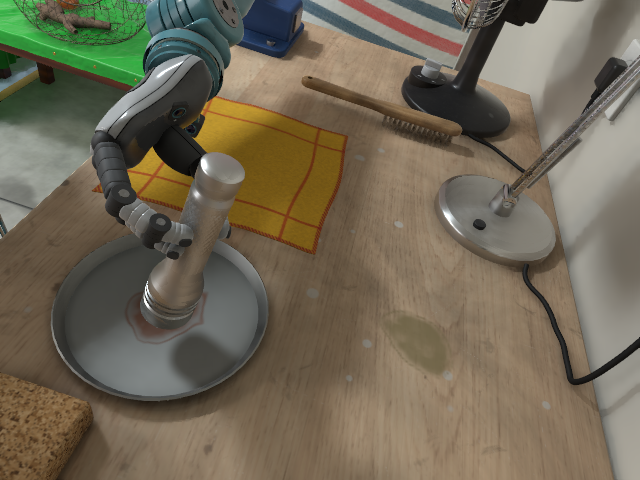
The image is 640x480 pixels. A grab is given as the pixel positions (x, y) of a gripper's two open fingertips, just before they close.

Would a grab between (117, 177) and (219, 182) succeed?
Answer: No

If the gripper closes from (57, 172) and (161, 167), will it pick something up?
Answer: Yes

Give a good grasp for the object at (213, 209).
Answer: [[122, 79], [208, 124]]

